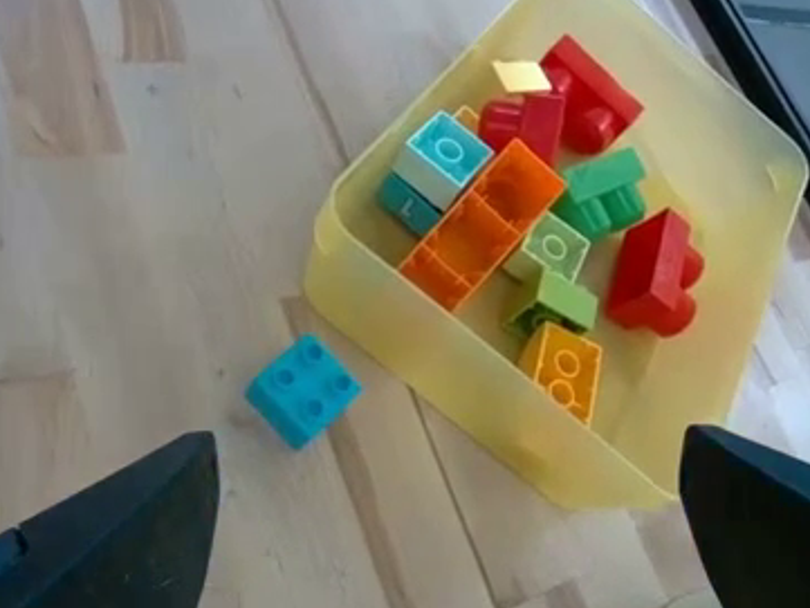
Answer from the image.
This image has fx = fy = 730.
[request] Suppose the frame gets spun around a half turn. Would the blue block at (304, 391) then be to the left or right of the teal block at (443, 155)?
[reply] Right.
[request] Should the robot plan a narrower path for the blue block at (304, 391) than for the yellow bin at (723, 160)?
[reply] Yes.
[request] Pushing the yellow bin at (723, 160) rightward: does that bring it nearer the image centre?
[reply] No.
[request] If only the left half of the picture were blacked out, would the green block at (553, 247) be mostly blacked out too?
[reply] No.
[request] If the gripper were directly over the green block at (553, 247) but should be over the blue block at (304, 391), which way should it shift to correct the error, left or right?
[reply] Left.
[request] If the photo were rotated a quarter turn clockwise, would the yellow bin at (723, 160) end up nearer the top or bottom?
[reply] Bottom.
